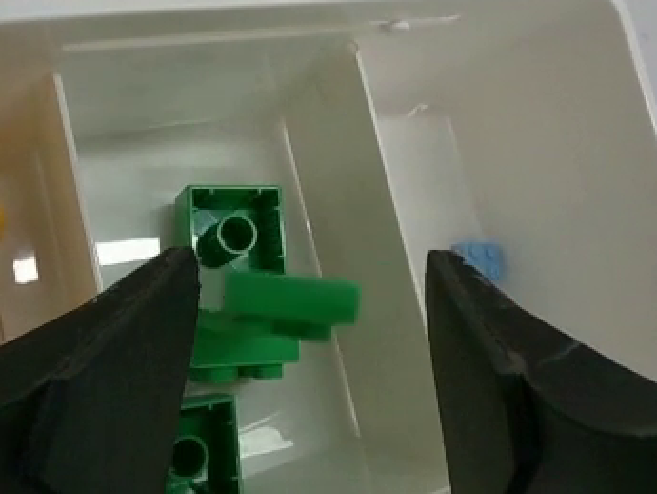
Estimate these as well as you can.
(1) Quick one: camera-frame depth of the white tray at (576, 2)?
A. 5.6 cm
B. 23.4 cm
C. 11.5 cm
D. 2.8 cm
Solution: B
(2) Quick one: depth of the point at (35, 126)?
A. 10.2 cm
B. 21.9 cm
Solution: B
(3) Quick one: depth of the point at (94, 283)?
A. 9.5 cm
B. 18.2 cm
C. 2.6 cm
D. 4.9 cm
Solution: B
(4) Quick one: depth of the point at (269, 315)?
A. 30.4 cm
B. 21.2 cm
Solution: B
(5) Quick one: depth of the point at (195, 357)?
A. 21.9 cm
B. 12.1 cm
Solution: A
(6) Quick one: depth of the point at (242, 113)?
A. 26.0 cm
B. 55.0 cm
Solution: A
